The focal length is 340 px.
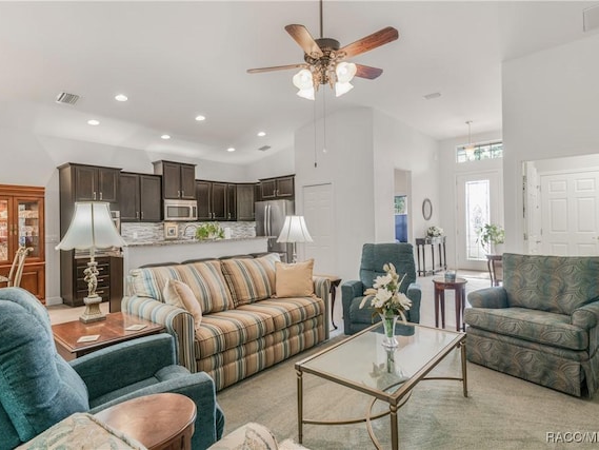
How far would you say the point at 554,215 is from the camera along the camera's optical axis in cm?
485

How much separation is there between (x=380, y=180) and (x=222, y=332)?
4143 mm

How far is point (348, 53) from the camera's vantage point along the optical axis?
267 centimetres

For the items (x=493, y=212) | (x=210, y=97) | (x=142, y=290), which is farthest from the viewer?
(x=493, y=212)

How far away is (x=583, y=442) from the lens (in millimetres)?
1949

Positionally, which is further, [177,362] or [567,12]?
[567,12]

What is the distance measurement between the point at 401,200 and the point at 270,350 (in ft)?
18.0

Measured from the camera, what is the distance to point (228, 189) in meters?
7.87

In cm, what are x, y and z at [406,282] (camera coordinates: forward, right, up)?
(375, 118, -64)

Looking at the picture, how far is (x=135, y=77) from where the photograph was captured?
13.5ft

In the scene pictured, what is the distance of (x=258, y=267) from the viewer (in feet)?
11.6

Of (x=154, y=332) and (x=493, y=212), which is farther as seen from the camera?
(x=493, y=212)

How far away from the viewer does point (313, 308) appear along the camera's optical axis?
3.30 metres

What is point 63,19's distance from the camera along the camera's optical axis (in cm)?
302

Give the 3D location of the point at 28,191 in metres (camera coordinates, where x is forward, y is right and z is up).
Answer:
(4.93, -4.10, 0.51)

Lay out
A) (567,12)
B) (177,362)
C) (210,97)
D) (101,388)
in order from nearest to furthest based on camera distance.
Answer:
(101,388) < (177,362) < (567,12) < (210,97)

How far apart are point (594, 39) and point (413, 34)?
6.76 feet

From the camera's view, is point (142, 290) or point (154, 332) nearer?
point (154, 332)

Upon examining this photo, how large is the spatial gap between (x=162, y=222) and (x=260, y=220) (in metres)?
2.19

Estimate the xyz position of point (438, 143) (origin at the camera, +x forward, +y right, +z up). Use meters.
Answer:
(8.21, 3.34, 1.95)

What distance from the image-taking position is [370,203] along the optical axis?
5637 mm

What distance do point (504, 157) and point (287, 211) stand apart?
400cm

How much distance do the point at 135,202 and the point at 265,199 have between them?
280cm
